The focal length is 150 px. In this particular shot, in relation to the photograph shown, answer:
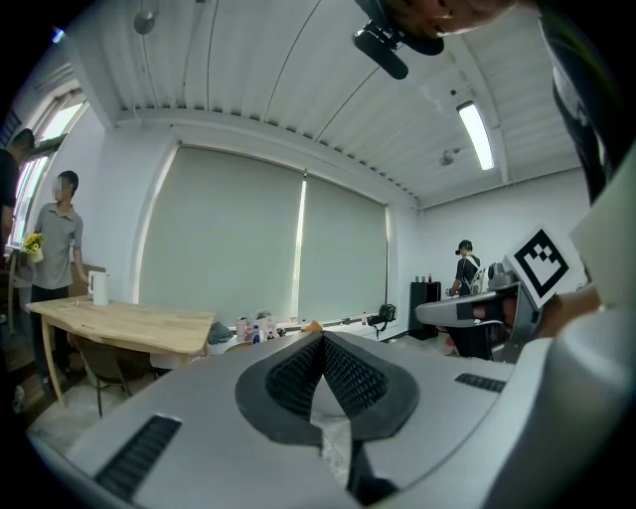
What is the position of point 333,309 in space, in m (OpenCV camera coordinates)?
(0.184, 0.715, 1.936)

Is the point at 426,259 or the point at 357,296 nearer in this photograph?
the point at 357,296

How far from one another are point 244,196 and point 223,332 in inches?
58.16

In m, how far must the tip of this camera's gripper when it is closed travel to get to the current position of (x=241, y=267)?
1.622

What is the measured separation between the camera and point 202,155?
1.315 m

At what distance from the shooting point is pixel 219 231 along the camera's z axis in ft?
4.600

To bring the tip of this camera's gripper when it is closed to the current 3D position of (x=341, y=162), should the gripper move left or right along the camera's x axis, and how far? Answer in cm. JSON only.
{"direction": "right", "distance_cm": 29.9}

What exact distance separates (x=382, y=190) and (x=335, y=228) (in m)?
1.209

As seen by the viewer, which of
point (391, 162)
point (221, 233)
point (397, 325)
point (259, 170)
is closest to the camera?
point (221, 233)

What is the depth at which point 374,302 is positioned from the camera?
91.76 inches

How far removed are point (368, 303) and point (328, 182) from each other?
1.983 m

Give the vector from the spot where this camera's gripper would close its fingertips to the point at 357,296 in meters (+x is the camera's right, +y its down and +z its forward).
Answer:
(0.554, 0.551, 2.053)

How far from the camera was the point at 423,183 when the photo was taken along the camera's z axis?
2.313m

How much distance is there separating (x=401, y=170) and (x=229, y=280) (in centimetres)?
296.2

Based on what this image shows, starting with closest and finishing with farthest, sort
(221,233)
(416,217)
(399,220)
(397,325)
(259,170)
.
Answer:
(221,233), (259,170), (397,325), (399,220), (416,217)

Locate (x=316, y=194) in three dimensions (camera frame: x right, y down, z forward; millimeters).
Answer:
(-44, -867, 1997)

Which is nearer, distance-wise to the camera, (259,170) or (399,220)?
(259,170)

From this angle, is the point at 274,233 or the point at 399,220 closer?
the point at 274,233

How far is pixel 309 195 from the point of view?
76.62 inches

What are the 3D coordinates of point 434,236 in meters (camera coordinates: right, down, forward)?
(2.391, -0.423, 2.657)

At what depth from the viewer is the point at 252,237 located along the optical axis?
157.9 centimetres

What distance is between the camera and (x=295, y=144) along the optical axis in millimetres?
1607

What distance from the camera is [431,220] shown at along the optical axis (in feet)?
8.956

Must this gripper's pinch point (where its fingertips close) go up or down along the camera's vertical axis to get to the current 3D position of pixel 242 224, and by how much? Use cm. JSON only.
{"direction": "up", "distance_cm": 41.1}

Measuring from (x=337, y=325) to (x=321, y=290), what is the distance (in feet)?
2.003

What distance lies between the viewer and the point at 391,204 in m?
2.626

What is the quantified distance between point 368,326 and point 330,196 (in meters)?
1.969
